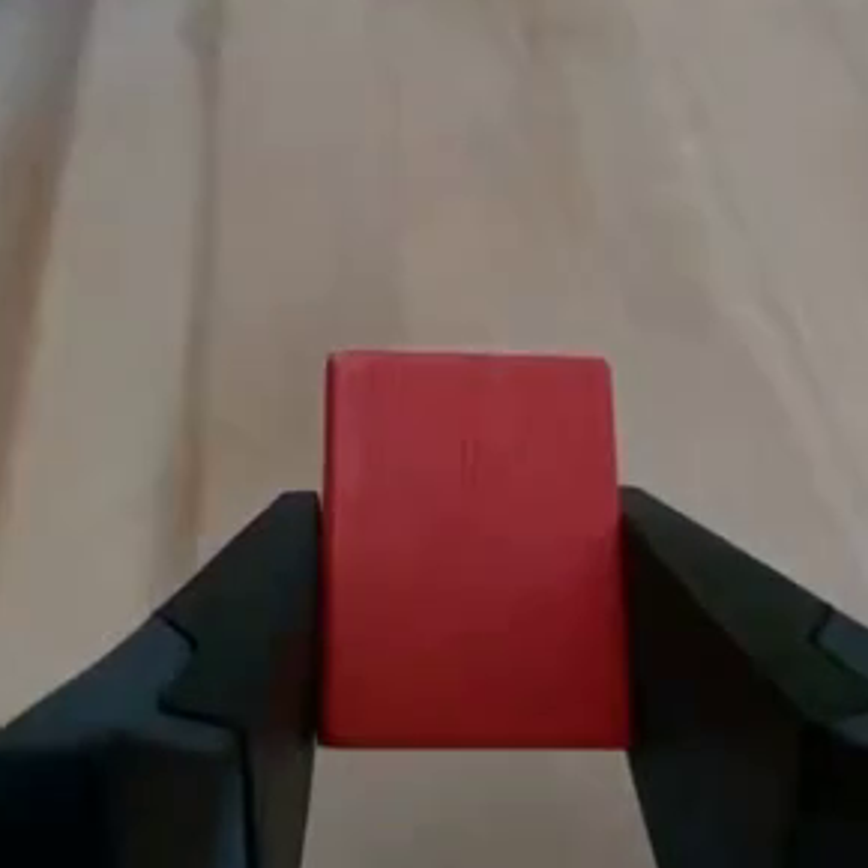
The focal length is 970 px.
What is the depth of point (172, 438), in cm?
21.4
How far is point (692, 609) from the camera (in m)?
0.08
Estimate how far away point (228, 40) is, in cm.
30.0
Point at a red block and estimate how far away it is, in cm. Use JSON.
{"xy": [468, 552], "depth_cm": 9.3}
